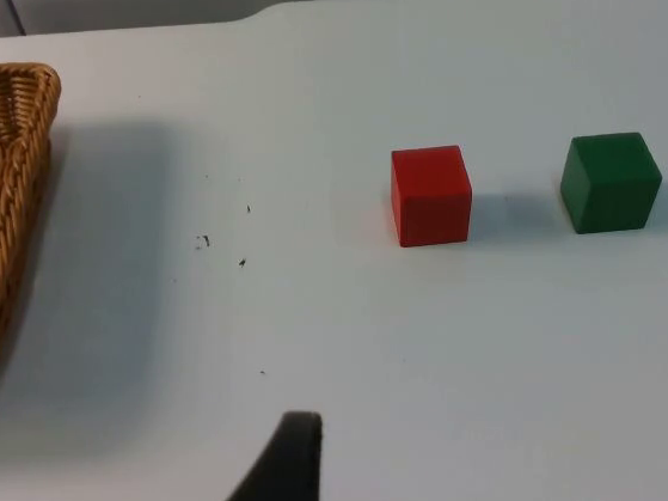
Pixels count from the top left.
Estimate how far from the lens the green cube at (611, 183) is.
46.9cm
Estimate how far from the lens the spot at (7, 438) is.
43.1cm
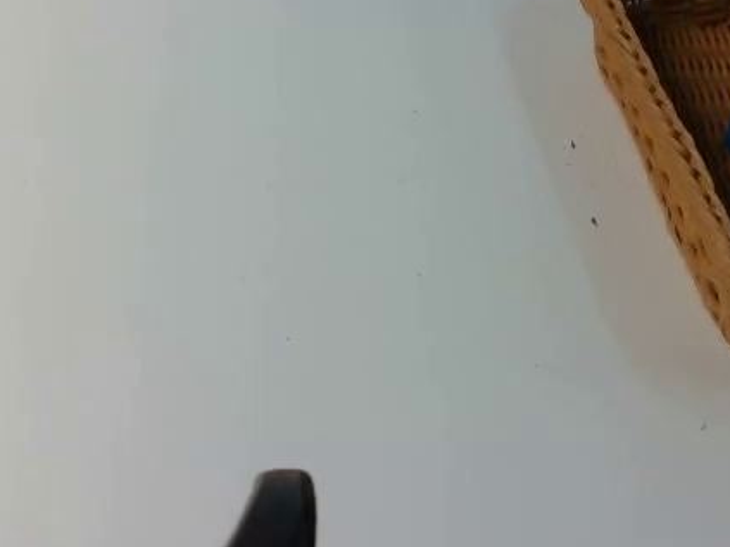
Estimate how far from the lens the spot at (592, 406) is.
46.9cm
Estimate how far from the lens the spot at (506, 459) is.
44.9cm
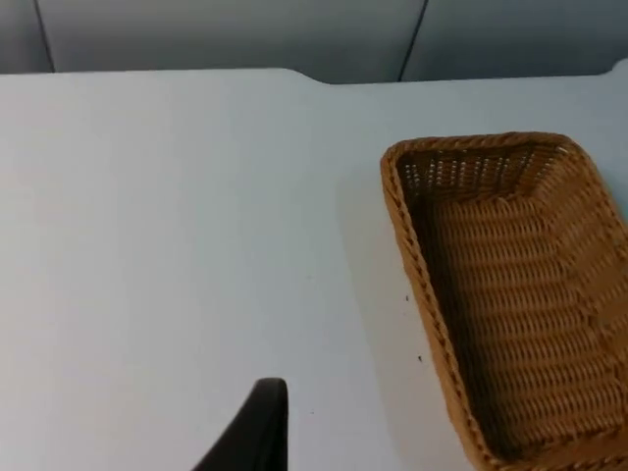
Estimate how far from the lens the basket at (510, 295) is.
52.0cm
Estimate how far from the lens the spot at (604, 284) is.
51.5cm
